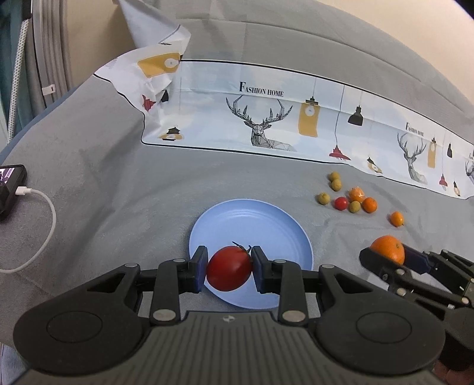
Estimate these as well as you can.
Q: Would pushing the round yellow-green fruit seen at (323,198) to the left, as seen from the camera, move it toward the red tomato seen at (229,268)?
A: yes
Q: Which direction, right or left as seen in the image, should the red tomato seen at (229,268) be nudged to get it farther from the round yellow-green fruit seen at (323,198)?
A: left
